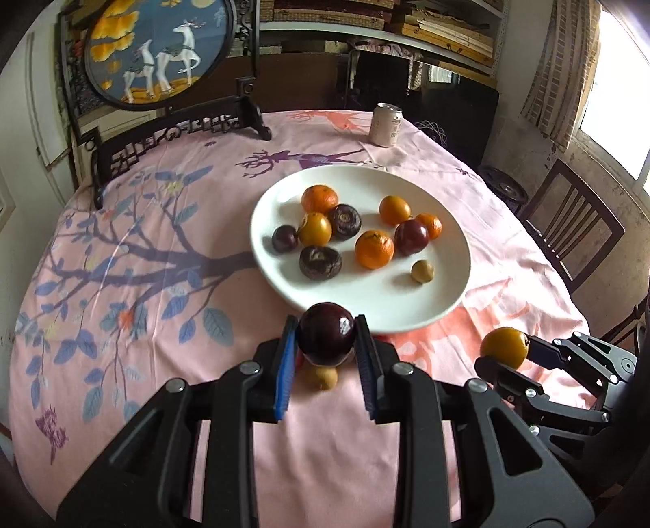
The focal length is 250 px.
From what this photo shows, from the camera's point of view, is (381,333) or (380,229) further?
(380,229)

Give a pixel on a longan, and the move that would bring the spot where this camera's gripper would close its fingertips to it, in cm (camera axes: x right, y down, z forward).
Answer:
(321, 377), offset (-0.2, 5.7, 4.6)

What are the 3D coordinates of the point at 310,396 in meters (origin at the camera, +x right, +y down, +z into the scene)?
(-0.012, 0.114, 0.183)

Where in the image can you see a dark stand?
(163, 52)

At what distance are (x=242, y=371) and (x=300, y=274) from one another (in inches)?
6.89

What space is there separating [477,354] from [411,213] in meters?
0.207

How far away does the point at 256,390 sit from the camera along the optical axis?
72 millimetres

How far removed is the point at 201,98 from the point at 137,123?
34.8 centimetres

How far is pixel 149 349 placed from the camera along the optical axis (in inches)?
7.21

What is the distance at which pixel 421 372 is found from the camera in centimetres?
7.5

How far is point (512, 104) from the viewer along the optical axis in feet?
3.257

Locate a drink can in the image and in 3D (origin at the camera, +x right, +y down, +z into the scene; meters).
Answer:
(385, 124), at (0.126, -0.278, 0.458)

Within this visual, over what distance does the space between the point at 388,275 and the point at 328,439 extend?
0.176 m

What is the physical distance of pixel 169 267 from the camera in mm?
248

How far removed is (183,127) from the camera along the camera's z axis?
40.5cm

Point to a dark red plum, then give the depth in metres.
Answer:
(326,339), 0.105 metres

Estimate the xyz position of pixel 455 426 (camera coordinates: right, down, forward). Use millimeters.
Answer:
(44, 57, 62)

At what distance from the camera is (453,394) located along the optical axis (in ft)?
0.229

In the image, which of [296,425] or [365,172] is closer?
[296,425]

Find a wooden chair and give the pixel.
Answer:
[568, 228]

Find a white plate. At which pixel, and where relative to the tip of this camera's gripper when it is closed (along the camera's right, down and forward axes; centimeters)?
(447, 284), offset (13.4, -0.5, 12.0)

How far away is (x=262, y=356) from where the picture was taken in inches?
3.57

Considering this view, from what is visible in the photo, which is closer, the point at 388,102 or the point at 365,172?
the point at 365,172
